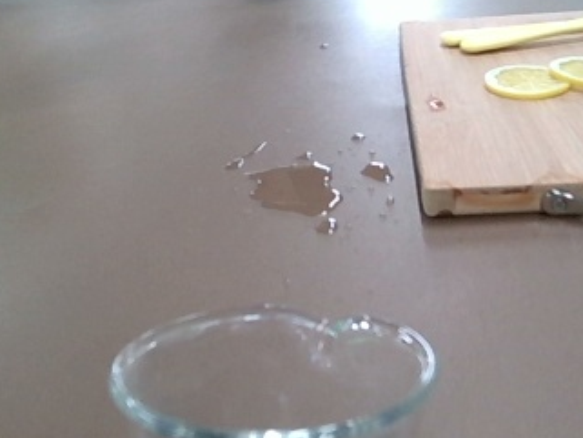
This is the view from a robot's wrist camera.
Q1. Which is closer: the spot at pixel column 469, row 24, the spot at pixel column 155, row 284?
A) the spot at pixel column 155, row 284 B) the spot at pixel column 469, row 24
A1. A) the spot at pixel column 155, row 284

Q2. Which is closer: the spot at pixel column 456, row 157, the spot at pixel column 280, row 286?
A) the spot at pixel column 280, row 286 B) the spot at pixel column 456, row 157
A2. A) the spot at pixel column 280, row 286

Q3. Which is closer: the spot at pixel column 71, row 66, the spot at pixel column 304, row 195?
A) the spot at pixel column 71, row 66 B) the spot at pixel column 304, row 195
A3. B) the spot at pixel column 304, row 195

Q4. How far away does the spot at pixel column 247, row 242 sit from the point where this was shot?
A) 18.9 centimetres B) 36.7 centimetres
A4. B) 36.7 centimetres

